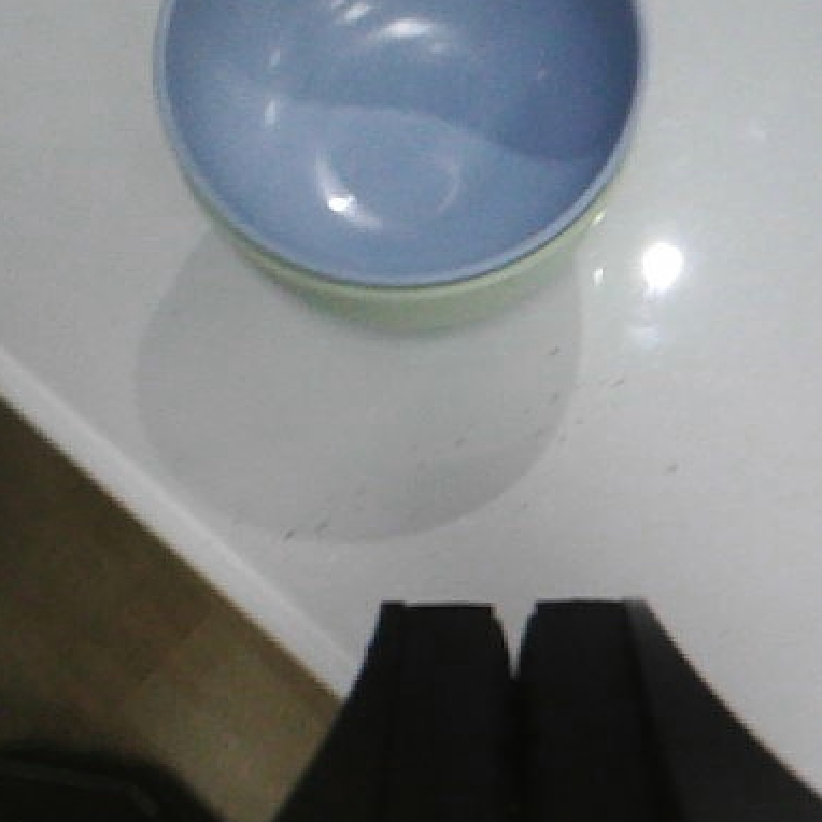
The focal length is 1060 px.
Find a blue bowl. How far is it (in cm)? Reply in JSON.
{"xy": [397, 89], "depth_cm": 35.4}
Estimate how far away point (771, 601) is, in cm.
30.7
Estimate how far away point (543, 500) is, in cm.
32.0
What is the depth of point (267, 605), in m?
0.31
